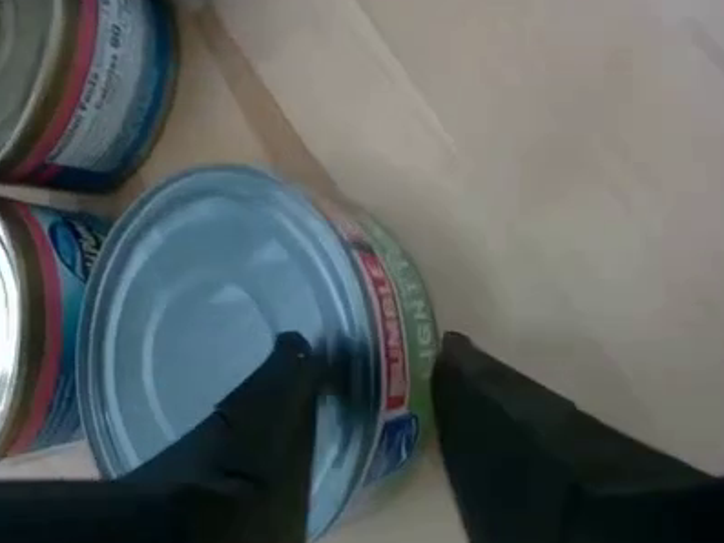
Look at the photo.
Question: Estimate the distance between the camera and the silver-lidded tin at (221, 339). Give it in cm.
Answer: 12.1 centimetres

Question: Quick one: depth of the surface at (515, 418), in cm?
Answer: 7.4 centimetres

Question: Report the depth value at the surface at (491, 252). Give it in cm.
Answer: 12.7 centimetres

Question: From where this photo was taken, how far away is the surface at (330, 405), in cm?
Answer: 10.6 centimetres

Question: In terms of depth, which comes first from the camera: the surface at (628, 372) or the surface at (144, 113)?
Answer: the surface at (628, 372)

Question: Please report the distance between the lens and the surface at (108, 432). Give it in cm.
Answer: 13.3 centimetres

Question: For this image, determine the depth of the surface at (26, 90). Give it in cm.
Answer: 15.2 centimetres

